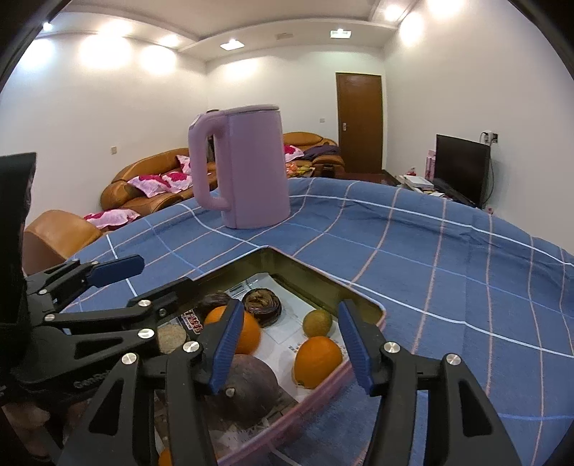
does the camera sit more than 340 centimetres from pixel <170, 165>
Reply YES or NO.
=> NO
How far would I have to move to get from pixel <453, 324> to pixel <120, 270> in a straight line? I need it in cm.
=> About 31.5 centimetres
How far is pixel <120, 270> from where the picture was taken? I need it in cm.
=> About 14.2 centimetres
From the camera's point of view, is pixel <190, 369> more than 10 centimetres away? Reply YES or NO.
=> NO
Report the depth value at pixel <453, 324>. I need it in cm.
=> About 17.0 centimetres
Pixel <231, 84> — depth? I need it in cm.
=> About 343.9 centimetres
